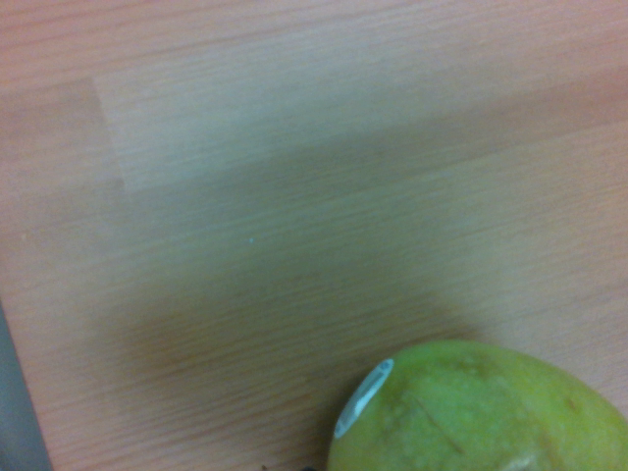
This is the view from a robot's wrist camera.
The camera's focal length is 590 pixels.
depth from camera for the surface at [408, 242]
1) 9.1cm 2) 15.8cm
2)

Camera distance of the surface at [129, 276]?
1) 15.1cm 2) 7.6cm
1)

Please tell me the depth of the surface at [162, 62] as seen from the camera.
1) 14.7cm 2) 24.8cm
1)

